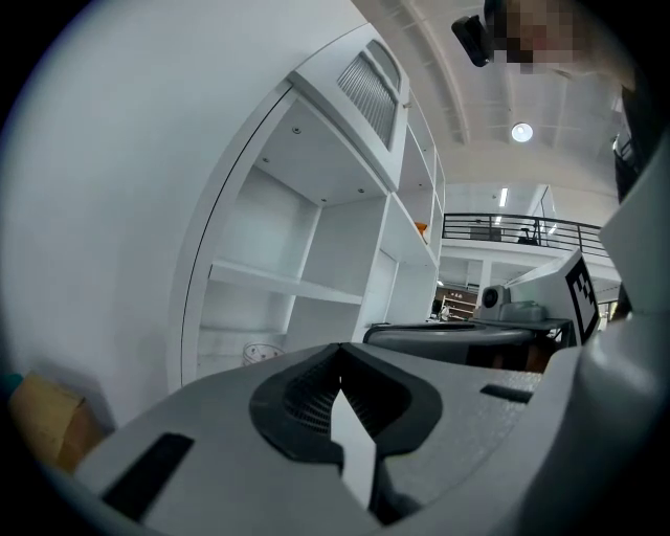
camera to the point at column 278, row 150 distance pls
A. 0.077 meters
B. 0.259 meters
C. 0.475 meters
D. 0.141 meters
B
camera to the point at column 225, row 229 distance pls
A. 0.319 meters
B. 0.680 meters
A
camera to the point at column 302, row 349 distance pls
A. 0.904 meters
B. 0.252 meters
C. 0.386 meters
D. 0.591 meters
C
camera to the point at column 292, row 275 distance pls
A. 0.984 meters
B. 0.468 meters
B
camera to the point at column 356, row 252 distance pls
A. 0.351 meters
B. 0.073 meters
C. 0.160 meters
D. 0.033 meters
A
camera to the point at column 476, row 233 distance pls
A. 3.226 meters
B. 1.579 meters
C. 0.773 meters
A
